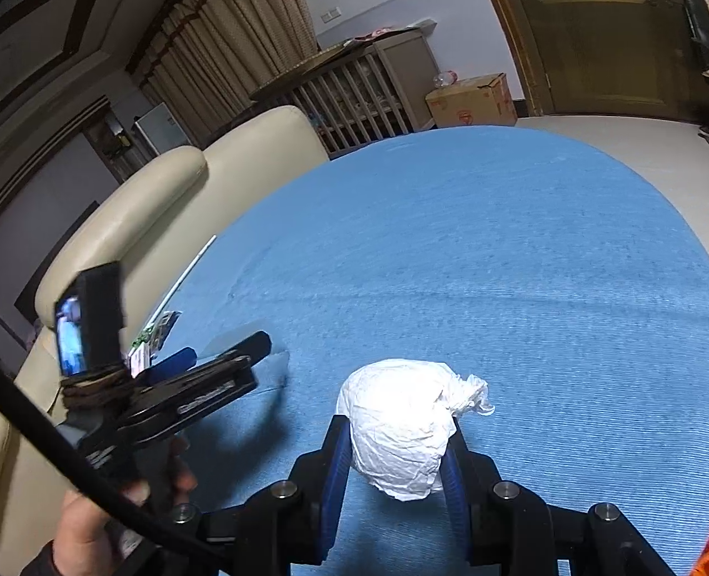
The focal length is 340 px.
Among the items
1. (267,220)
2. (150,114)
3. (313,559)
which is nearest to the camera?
(313,559)

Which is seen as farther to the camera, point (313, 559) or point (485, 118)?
point (485, 118)

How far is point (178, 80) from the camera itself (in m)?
3.120

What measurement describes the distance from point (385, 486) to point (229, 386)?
109mm

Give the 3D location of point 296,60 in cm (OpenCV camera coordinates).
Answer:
(-56.0, -204.0, 252.1)

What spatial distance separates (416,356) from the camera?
0.781ft

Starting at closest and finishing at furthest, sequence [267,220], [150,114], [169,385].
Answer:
[169,385] < [267,220] < [150,114]

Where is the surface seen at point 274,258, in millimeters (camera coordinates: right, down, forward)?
(-115, -44, 486)

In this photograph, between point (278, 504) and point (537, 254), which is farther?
point (537, 254)

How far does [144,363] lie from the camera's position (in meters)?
0.446

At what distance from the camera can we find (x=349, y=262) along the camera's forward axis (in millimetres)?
375

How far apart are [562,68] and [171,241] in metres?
2.432

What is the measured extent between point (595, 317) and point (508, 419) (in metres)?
0.094

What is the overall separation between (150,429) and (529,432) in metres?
0.203

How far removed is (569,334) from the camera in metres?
0.189

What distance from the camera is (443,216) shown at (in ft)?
1.167

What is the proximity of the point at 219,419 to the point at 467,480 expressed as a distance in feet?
0.933

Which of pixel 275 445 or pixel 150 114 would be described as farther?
pixel 150 114

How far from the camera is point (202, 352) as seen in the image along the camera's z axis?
401 millimetres

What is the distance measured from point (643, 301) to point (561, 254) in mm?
81

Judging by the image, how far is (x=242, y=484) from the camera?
0.227 meters

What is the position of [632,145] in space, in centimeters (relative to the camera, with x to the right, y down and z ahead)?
(146.0, -85.6, 128.4)

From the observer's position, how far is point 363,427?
0.361 ft
